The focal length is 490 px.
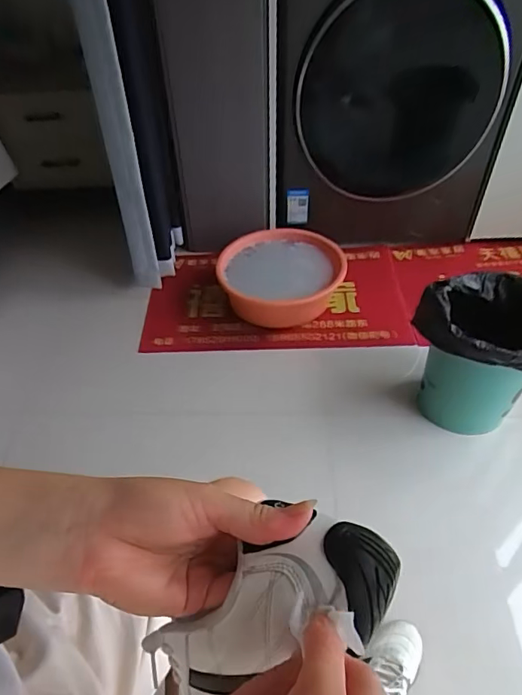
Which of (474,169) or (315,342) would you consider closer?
(315,342)

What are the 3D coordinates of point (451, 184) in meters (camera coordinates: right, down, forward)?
(0.606, -0.490, 1.747)

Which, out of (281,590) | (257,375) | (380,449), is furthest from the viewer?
(257,375)

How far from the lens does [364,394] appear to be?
130.8cm

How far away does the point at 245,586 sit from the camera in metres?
0.228

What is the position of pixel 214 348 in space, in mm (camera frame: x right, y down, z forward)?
(-140, 21, 1454)

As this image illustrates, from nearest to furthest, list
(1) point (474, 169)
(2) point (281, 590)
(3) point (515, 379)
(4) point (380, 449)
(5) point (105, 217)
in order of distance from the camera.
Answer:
(2) point (281, 590)
(3) point (515, 379)
(4) point (380, 449)
(1) point (474, 169)
(5) point (105, 217)

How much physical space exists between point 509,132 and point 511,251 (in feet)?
1.182

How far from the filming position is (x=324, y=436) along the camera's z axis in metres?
1.311

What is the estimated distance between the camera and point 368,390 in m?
1.310

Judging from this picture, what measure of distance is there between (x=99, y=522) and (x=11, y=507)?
0.053 m

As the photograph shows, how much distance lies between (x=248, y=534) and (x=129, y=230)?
1437 millimetres

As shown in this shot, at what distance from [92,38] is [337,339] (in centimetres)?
94.2

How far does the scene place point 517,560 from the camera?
7.340ft

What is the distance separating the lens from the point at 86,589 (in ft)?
0.715

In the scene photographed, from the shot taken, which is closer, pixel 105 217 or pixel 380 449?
pixel 380 449

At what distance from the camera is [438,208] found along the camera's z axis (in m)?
1.789

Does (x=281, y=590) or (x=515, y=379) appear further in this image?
(x=515, y=379)

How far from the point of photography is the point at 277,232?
1673mm

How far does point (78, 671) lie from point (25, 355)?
127.0cm

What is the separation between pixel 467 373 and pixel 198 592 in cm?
102.0

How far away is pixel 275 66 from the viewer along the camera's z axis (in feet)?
6.428

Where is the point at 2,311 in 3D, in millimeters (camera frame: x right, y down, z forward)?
(-811, -94, 1533)
